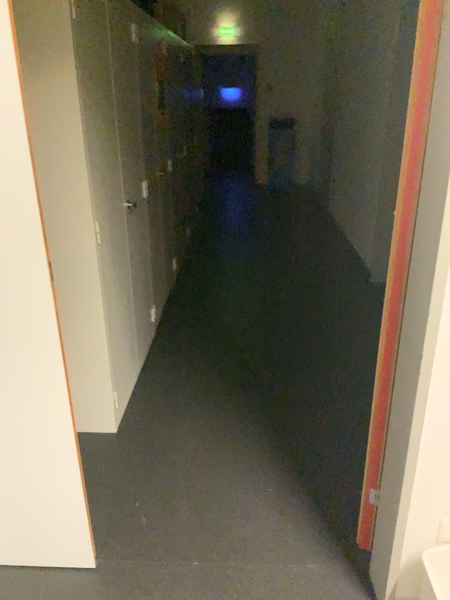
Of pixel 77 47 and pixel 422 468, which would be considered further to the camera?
pixel 77 47

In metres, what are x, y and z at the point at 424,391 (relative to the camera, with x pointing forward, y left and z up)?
(1.20, -0.48, -0.23)

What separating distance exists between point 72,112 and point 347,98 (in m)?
3.44

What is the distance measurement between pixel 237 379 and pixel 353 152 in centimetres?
264

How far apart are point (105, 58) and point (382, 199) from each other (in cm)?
246

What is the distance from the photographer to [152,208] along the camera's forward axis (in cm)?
331

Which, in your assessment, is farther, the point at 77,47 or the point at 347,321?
the point at 347,321

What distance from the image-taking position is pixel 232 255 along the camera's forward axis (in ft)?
15.9

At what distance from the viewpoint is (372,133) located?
403 centimetres

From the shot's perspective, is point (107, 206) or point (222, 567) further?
point (107, 206)

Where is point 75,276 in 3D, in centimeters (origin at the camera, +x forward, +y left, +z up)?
(204, 61, 7)

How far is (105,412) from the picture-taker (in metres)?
2.32

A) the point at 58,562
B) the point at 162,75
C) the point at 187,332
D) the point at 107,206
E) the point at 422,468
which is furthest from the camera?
the point at 162,75

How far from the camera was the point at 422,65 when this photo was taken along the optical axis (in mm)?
1125

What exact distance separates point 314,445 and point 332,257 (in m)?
2.70

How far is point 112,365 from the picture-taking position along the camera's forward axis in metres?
2.32

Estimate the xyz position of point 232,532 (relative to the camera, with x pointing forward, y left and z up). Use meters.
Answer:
(1.79, -0.03, -0.86)

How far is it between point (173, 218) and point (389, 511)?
10.0 feet

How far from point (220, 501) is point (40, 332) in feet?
3.38

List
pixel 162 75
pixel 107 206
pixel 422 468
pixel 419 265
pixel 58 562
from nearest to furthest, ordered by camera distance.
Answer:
pixel 419 265, pixel 422 468, pixel 58 562, pixel 107 206, pixel 162 75

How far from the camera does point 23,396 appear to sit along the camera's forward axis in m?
1.42

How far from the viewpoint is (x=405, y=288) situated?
1261 millimetres

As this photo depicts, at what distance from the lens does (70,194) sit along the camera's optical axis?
192 centimetres
